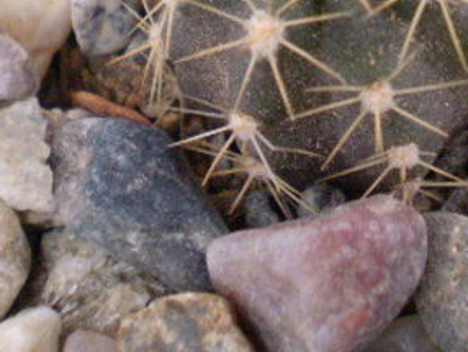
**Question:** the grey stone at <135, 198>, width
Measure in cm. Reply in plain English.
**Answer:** Something like 0.8 cm.

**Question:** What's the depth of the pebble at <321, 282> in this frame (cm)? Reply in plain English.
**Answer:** Its depth is about 6.9 cm.

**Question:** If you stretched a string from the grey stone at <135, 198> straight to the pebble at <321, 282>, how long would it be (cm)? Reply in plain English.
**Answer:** That's roughly 1.5 cm.

